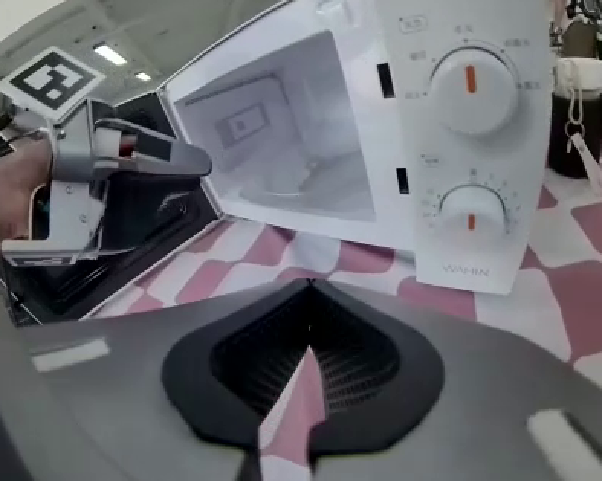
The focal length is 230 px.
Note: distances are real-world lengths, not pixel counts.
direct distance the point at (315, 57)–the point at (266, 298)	457mm
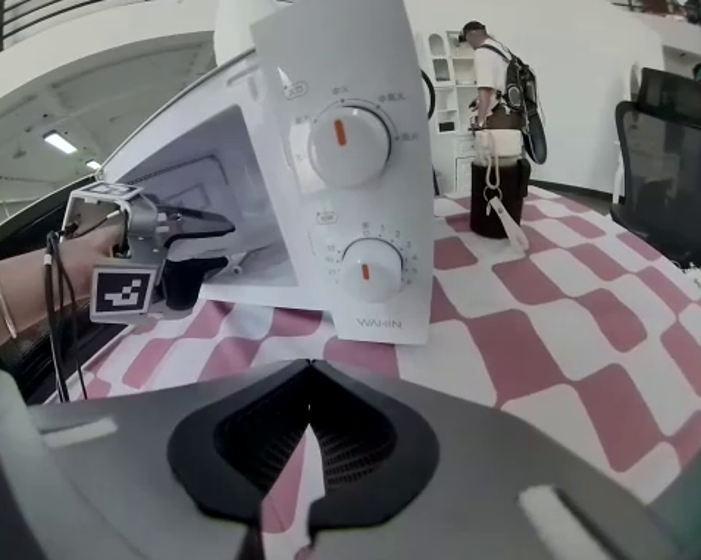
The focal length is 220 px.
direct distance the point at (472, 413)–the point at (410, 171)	106mm
